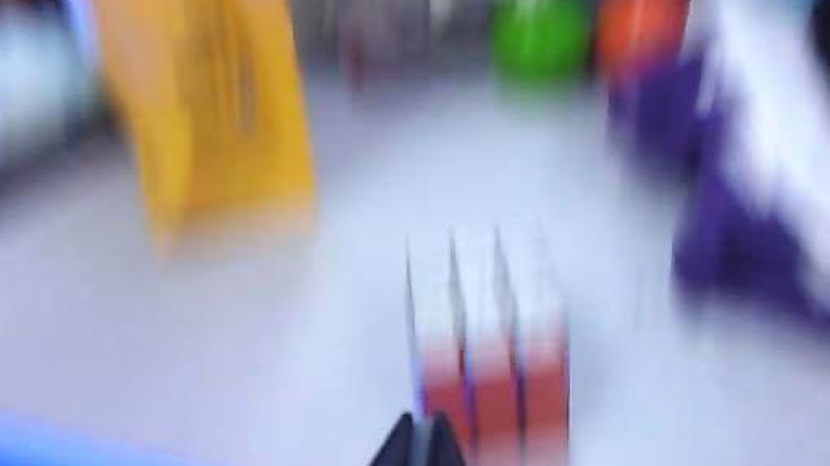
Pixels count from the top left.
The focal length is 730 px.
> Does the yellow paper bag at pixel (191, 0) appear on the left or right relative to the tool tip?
From what I can see, left.
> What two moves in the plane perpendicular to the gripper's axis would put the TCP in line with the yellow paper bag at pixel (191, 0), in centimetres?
The gripper should go 14.6 centimetres left and 5.1 centimetres down.
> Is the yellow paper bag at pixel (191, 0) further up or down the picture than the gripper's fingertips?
In the picture, the yellow paper bag at pixel (191, 0) appears further up.
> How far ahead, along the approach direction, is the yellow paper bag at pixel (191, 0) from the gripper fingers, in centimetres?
Approx. 28.5 centimetres.
